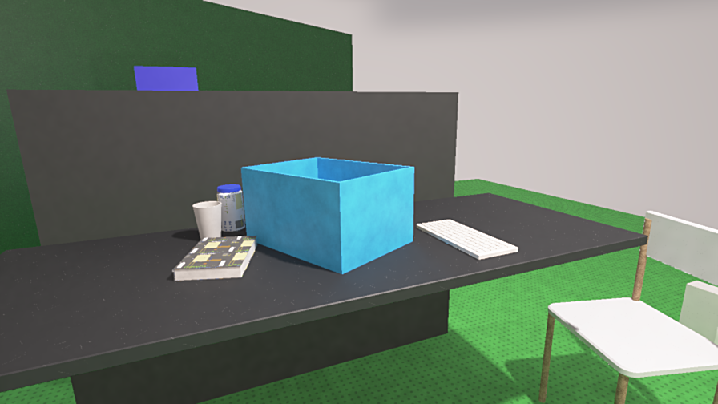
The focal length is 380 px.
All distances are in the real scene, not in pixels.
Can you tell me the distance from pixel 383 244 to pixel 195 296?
0.47 metres

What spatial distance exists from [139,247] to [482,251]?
0.96 metres

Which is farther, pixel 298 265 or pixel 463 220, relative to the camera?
pixel 463 220

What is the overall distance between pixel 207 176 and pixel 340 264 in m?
0.87

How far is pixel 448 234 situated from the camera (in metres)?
1.12

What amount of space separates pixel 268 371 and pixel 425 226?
1141 millimetres

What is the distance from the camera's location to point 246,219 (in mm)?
1136

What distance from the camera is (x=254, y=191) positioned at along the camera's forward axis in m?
1.08

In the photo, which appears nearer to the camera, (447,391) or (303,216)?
(303,216)

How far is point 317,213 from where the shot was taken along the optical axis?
35.98 inches

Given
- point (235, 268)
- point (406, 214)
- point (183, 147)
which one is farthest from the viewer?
point (183, 147)

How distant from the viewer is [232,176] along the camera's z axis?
1.55m

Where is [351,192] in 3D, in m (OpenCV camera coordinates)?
(-0.018, -0.021, 0.880)

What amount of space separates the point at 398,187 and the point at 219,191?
57.1 centimetres

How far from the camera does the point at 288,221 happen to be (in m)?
1.00

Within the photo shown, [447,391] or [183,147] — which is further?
[447,391]

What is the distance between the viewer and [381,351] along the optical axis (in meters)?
2.04

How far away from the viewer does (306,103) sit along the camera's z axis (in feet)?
5.28

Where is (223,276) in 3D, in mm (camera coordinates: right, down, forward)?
(-315, 175, 884)

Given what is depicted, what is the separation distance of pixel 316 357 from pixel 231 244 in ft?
3.59

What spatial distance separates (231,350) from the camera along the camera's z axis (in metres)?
1.71

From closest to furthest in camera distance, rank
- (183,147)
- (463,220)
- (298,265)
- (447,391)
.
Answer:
(298,265) → (463,220) → (183,147) → (447,391)

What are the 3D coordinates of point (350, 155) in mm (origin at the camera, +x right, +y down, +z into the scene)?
(-39, -215, 1736)
